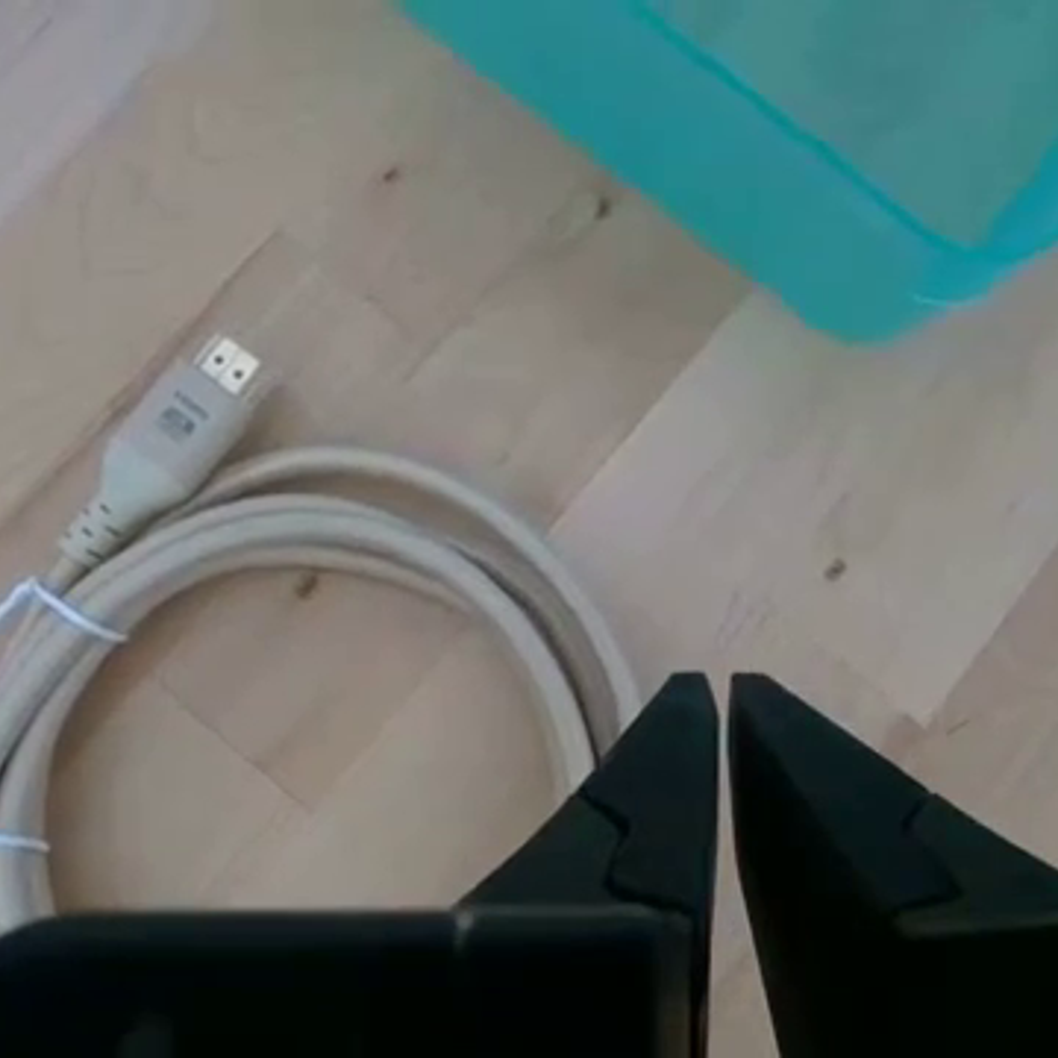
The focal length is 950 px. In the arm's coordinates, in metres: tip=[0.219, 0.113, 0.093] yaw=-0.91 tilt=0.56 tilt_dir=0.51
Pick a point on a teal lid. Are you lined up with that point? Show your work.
Teal lid: pixel (853, 121)
Going straight down, the gripper lands at: (629, 718)
Offset right in the image ≈ 0.054 m
Offset up in the image ≈ 0.144 m
Image right, in the arm's axes = (cos(yaw), sin(yaw)) = (cos(-0.91), sin(-0.91)) = (0.614, -0.790)
Image up, in the arm's axes = (-sin(yaw), cos(yaw)) = (0.790, 0.614)
Move = offset right × image right + offset up × image up = 0.054 × (0.614, -0.790) + 0.144 × (0.790, 0.614) = (0.147, 0.046) m
New position = tip + move = (0.219, 0.113) + (0.147, 0.046) = (0.366, 0.159) m
Distance to move = √(0.147² + 0.046²) = 0.154 m
Lined up (within 0.02 m)? 0.154 ≥ 0.02, so no
